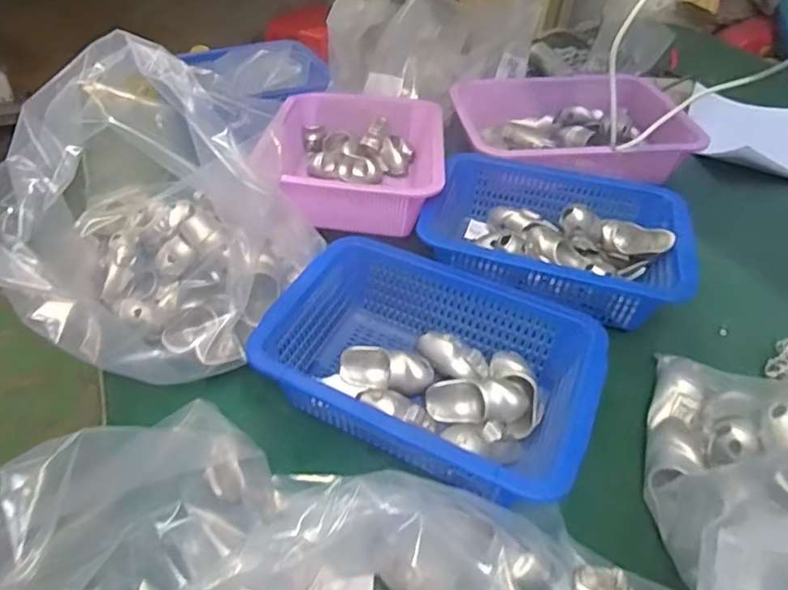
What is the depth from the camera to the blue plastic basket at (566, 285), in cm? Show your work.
Edges: (417, 220), (699, 269)
True size parallel to the image plane: about 31.8 cm
Apparent size = sqrt((699 - 417)^2 + (269 - 220)^2) = 286 px
Focal length: about 600 px
Distance from the camera = focal length * true size / apparent size = 600 * 31.8 / 286 = 66.7 cm
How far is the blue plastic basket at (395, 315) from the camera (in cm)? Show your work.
Edges: (266, 310), (592, 432)
True size parallel to the image plane: about 31.4 cm
Apparent size = sqrt((592 - 266)^2 + (432 - 310)^2) = 348 px
Distance from the camera = focal length * true size / apparent size = 600 * 31.4 / 348 = 54.1 cm
